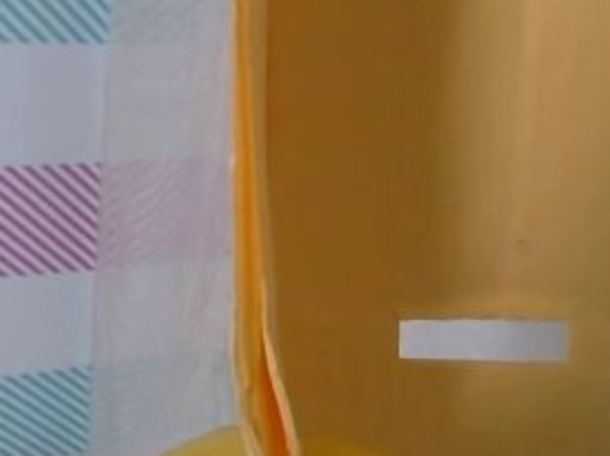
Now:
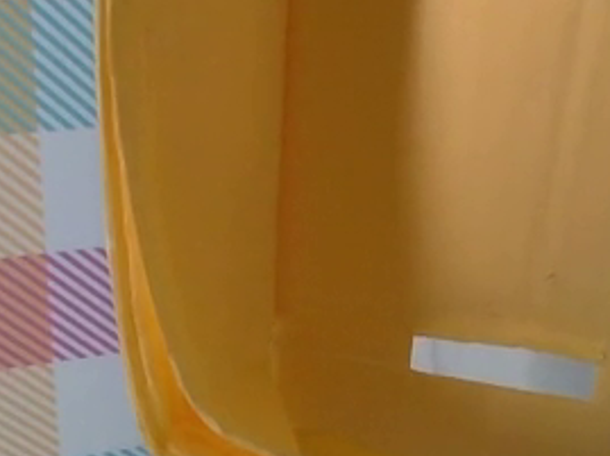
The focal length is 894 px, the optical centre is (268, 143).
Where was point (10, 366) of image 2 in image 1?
out of view
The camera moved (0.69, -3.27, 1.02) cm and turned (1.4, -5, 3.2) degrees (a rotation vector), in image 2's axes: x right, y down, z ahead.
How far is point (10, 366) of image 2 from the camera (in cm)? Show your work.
In image 1: out of view, so can't triangulate
Depth: about 62.3 cm
